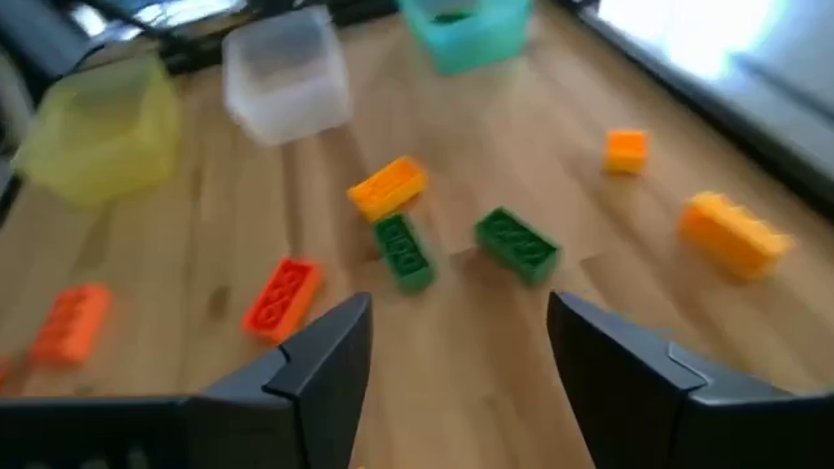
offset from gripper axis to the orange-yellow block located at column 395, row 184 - left by 3.7 cm, down by 3.5 cm
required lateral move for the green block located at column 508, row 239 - right
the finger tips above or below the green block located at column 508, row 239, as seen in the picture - below
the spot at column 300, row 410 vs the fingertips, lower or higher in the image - lower
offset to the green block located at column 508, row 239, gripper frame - right by 5.5 cm, down by 6.2 cm, forward by 21.3 cm
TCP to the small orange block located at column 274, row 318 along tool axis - 17.7 cm
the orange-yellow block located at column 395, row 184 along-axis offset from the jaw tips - 28.0 cm
